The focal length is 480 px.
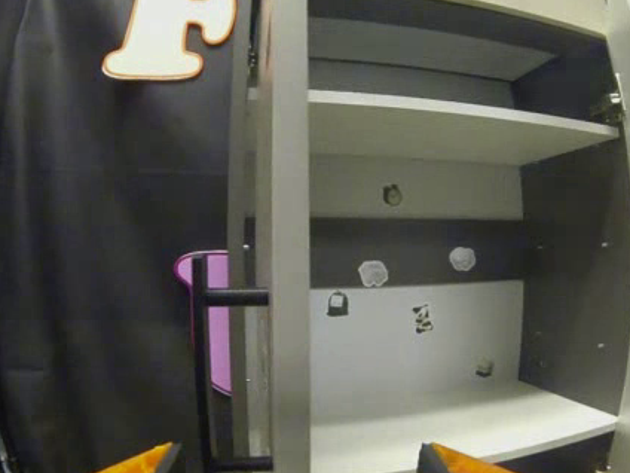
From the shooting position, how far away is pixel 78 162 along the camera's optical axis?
683 millimetres

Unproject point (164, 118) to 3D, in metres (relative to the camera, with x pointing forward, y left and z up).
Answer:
(0.717, 0.242, 0.217)

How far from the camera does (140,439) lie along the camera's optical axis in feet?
2.26

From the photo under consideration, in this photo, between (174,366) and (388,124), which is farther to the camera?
(174,366)

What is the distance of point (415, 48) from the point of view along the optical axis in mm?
656

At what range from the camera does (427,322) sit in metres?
0.72

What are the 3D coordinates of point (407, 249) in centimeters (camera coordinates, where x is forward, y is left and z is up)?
(72.3, -14.4, -2.2)

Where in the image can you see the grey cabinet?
(439, 134)

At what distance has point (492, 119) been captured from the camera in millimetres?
530

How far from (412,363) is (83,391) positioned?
53.0 centimetres

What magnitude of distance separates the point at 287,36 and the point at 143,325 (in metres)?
0.63

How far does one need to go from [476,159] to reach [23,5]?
864 mm

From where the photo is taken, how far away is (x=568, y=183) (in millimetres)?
652

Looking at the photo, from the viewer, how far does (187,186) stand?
72.6 cm

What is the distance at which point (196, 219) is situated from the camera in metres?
0.73

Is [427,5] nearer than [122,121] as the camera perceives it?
Yes

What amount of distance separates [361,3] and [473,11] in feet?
0.46
